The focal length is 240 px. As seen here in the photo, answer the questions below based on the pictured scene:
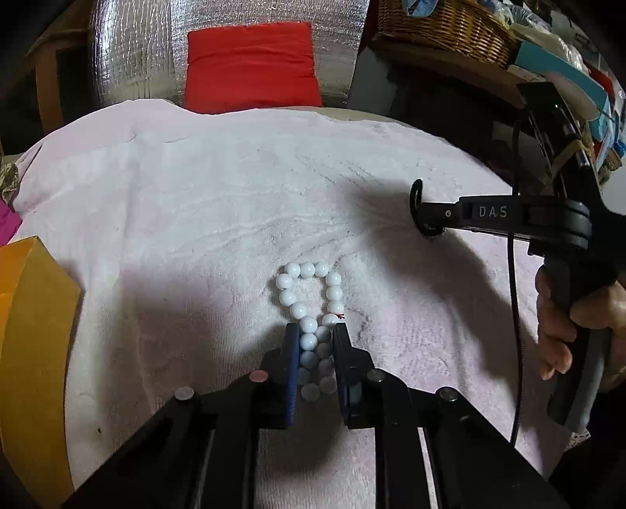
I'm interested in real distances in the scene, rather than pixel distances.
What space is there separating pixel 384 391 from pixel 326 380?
4.8cm

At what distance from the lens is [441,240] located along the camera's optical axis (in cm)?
20.0

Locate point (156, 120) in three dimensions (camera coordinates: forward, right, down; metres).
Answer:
(0.306, -0.284, -0.271)

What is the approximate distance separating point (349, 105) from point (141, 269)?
1014 mm

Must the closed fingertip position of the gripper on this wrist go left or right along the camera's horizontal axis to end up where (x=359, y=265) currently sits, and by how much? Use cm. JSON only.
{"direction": "right", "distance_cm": 3.3}

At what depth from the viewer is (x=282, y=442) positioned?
0.306ft

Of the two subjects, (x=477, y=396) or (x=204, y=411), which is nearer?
(x=204, y=411)

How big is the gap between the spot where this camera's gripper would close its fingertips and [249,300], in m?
0.042

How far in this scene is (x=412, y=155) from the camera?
0.323m

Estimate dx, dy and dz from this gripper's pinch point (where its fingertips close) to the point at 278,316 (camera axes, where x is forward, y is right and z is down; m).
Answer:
(0.005, -0.019, -0.007)

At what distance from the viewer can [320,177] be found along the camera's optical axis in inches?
9.22

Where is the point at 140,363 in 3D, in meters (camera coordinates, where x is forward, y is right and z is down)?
(0.105, -0.099, 0.054)

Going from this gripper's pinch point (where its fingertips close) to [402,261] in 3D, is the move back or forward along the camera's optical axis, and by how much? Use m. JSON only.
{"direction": "forward", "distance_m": 0.043}

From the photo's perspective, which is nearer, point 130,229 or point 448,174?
point 130,229

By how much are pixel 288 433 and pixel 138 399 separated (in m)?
0.085

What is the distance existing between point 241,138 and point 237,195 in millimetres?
151

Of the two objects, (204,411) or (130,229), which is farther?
(130,229)

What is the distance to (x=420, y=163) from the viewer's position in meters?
0.309

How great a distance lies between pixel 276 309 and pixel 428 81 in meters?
1.076

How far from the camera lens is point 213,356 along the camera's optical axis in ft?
0.378

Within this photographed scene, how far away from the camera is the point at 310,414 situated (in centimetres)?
10.4

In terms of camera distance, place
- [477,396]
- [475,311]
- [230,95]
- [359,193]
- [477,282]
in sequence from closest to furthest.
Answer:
[477,396], [475,311], [477,282], [359,193], [230,95]

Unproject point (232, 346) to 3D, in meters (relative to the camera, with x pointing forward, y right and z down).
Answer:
(0.121, -0.044, 0.042)

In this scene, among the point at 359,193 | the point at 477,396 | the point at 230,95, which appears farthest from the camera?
the point at 230,95

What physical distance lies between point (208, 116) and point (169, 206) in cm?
31.9

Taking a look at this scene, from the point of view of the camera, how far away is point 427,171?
0.968ft

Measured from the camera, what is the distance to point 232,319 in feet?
0.427
